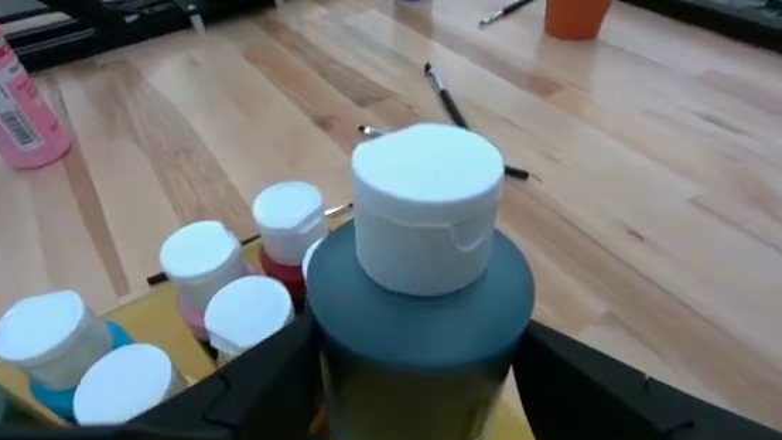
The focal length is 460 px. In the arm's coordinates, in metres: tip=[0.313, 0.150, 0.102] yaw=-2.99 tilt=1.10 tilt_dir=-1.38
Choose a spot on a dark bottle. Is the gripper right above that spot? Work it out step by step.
Dark bottle: pixel (416, 326)
Going straight down, the gripper lands at: (420, 335)
Offset right in the picture ≈ -0.002 m
Offset up in the picture ≈ -0.011 m
Picture right, in the arm's axes = (cos(yaw), sin(yaw)) = (cos(-2.99), sin(-2.99)) = (-0.989, -0.151)
Picture up, in the arm's axes = (-sin(yaw), cos(yaw)) = (0.151, -0.989)
Move = offset right × picture right + offset up × picture up = -0.002 × (-0.989, -0.151) + (-0.011) × (0.151, -0.989) = (0.000, 0.011) m
Target = tip + move = (0.313, 0.150) + (0.000, 0.011) = (0.313, 0.161) m
Distance to move = √(0.000² + 0.011²) = 0.011 m
Lined up (within 0.02 m)? 0.011 < 0.02, so yes
